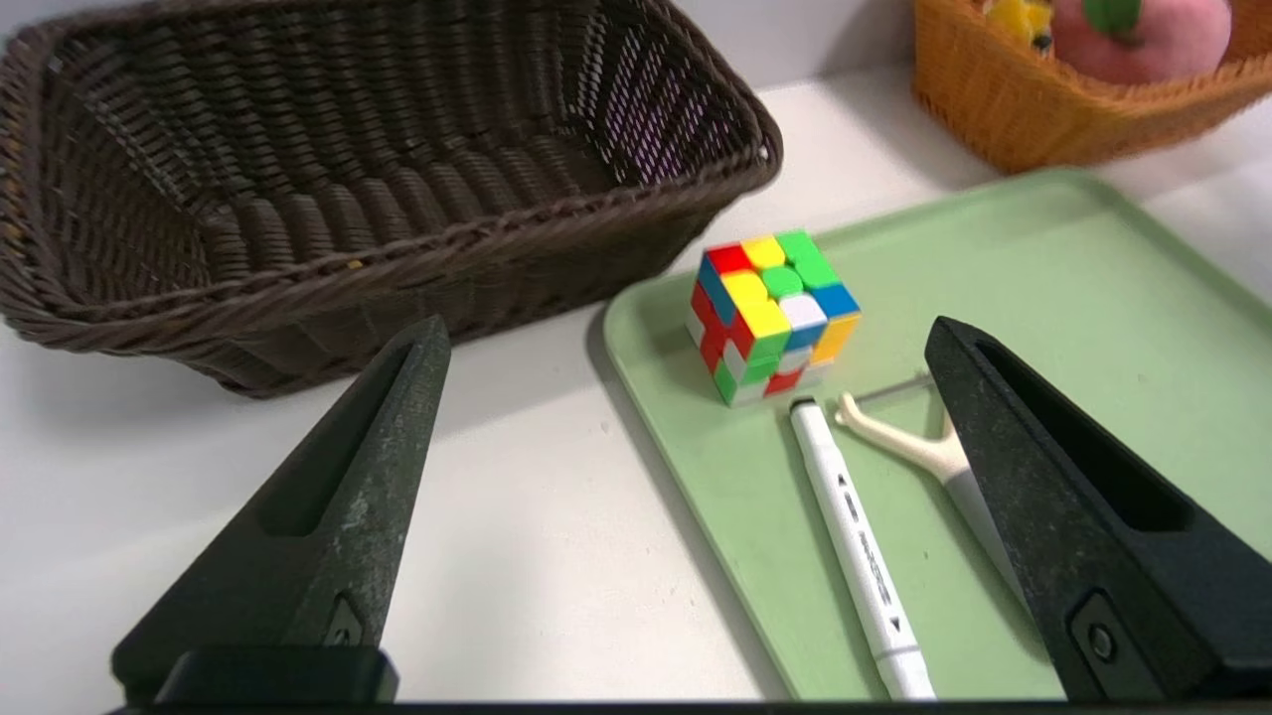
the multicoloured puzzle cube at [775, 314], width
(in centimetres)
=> Probably around 7.7 cm.
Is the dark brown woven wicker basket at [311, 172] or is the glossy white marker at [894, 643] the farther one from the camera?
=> The dark brown woven wicker basket, I'd say.
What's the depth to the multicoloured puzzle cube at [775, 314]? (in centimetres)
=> The camera is 27.8 cm from the multicoloured puzzle cube at [775, 314].
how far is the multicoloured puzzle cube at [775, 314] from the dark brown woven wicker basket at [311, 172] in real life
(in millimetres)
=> Best guess: 275 mm.
